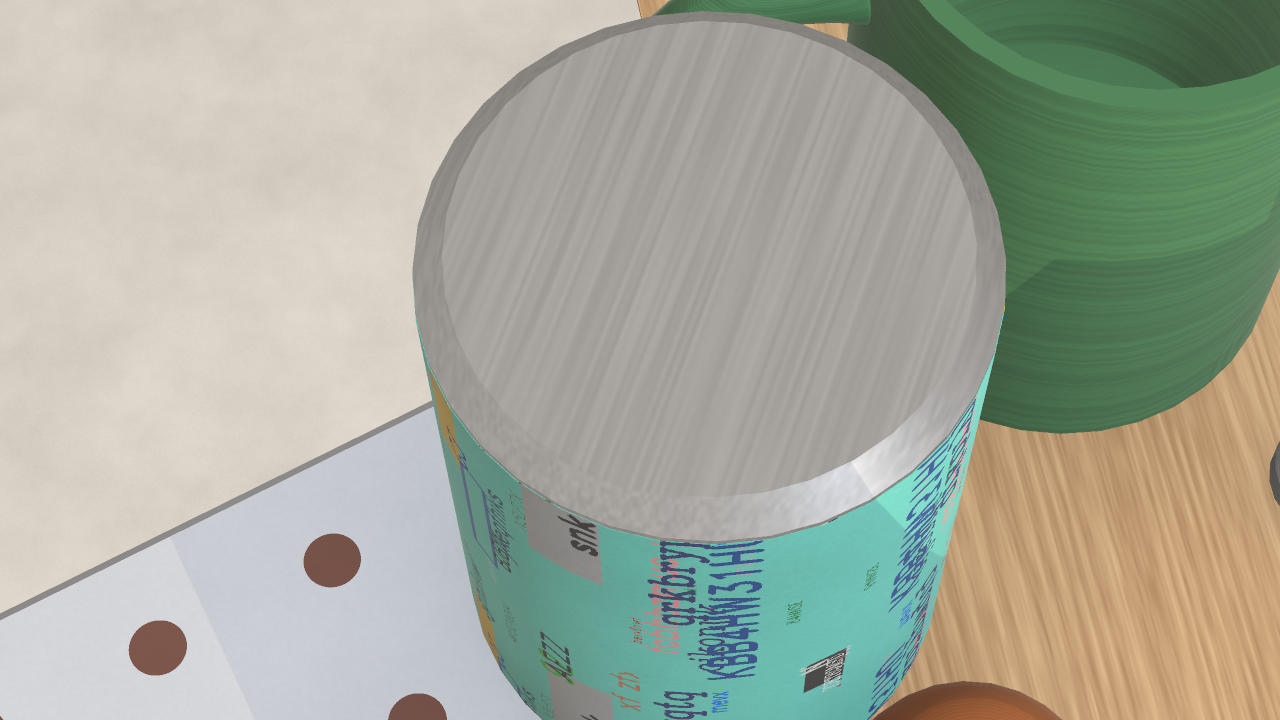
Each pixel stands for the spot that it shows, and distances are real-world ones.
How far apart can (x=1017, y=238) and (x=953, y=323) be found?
0.200 ft

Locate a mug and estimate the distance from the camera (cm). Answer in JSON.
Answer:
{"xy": [1100, 181], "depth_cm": 36.8}

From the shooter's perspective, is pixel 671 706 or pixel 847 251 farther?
pixel 671 706

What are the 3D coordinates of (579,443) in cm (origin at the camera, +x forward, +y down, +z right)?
(32.5, 1.0, -0.7)

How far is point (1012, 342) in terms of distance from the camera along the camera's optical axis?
1.370 ft

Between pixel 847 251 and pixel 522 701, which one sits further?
pixel 522 701

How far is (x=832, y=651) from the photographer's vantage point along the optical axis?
0.373 metres

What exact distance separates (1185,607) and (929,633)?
4.1cm

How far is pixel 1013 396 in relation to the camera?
434 millimetres

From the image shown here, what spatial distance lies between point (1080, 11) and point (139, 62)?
0.962 metres

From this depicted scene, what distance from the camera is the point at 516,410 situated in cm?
32.7

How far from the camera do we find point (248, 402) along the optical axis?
128.2 centimetres

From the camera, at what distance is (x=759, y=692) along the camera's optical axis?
1.240 feet

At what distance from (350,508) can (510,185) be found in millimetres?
116

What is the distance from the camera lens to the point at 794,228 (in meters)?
0.337

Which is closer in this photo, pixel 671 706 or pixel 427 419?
pixel 671 706

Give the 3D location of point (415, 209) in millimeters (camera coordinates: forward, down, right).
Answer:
(1324, -73, -109)

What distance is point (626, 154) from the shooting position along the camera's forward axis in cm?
34.2
